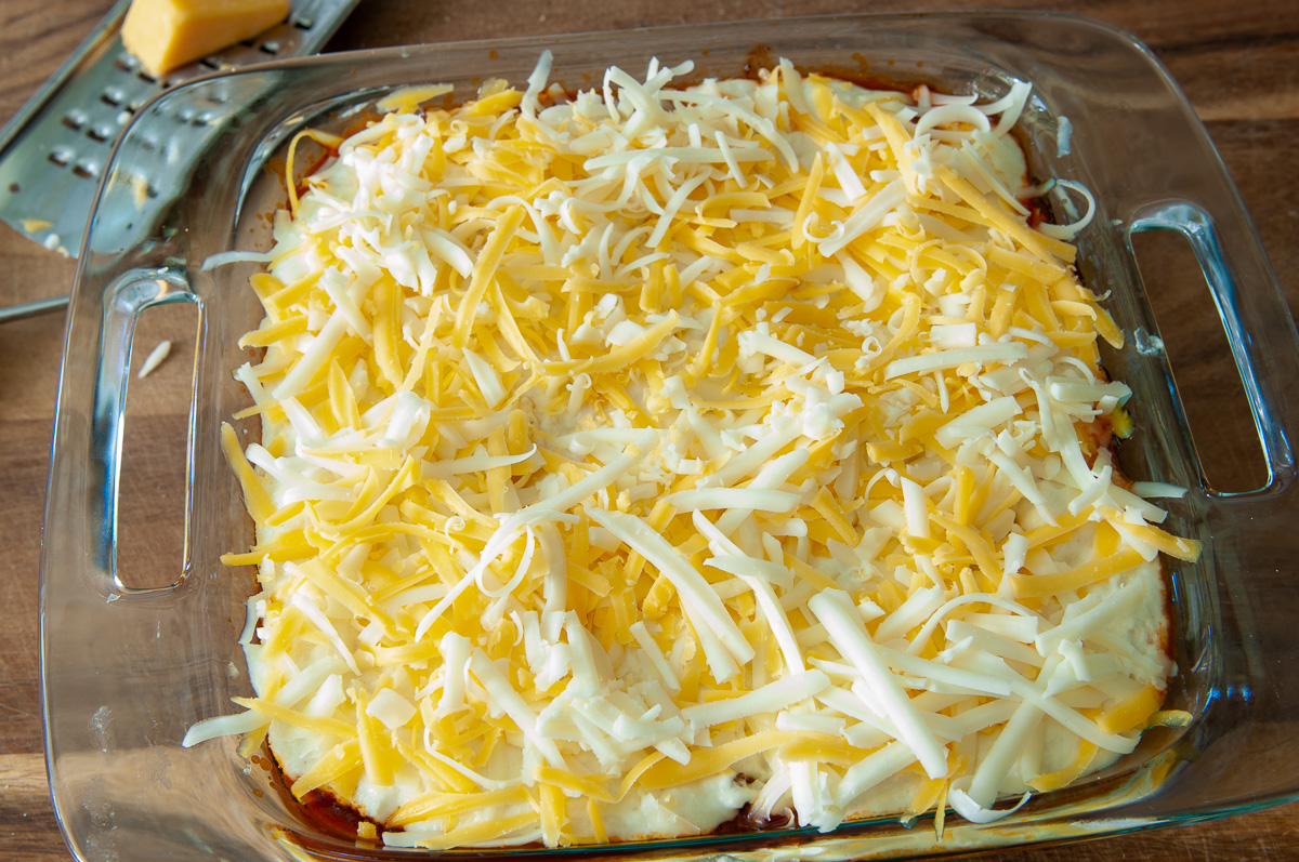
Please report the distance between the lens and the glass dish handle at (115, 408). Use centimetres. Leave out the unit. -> 26.7
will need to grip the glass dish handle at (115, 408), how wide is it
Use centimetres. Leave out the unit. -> 2.2
